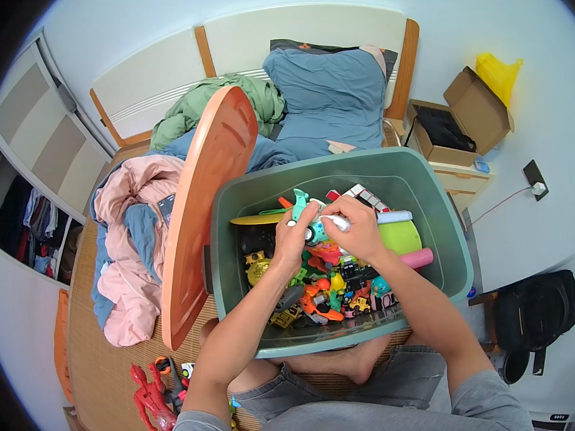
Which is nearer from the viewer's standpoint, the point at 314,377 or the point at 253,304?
the point at 253,304

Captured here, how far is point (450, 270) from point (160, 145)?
1.123 metres

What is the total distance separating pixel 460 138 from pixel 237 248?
90.3 cm

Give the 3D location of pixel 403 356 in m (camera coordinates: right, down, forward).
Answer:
(0.293, 0.364, 0.428)

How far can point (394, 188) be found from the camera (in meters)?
0.571

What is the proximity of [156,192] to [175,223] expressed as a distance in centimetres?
44.7

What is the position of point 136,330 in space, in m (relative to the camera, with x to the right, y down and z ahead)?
(-0.564, 0.404, 0.588)

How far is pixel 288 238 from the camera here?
34.1 centimetres

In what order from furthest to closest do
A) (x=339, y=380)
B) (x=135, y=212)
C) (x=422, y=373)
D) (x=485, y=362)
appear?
1. (x=135, y=212)
2. (x=339, y=380)
3. (x=422, y=373)
4. (x=485, y=362)

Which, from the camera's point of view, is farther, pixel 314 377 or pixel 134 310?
pixel 134 310

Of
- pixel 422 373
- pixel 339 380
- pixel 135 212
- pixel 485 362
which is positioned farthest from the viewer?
pixel 135 212

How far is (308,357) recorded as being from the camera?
1.619ft

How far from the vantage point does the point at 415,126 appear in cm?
75.7

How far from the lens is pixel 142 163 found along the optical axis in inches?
22.33

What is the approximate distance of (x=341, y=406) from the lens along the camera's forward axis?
0.894 feet

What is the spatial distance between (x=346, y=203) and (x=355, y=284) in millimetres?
279

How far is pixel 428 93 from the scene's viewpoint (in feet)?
2.317

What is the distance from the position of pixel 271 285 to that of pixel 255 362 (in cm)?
27.2

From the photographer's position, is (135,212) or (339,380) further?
(135,212)

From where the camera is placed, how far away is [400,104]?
76.3 centimetres

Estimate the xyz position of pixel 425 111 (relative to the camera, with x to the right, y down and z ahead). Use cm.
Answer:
(56.2, -44.7, 72.1)

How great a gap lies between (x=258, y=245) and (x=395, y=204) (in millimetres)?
394

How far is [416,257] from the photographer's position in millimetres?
456
